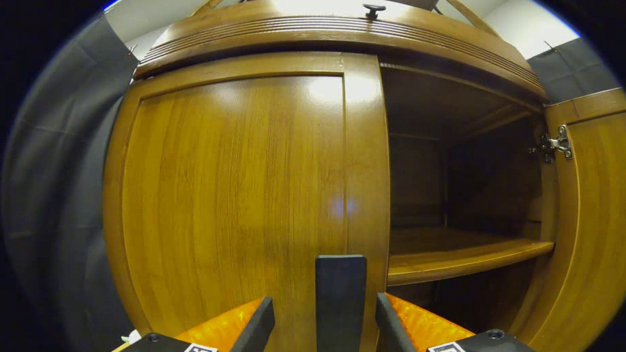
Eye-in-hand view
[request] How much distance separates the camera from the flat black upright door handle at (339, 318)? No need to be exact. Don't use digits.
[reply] Four inches
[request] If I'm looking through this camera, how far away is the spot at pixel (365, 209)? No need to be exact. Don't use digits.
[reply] Six inches
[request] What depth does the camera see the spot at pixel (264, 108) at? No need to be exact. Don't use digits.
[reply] Six inches
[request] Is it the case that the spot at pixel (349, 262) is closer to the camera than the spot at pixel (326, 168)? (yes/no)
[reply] Yes
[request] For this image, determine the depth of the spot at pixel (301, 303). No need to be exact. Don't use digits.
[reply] Five inches
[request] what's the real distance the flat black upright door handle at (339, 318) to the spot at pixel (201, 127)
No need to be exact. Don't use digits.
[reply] Seven inches
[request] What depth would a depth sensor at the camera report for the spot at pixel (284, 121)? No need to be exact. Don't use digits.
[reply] Six inches
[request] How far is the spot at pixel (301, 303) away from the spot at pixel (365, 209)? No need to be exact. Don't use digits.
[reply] Four inches
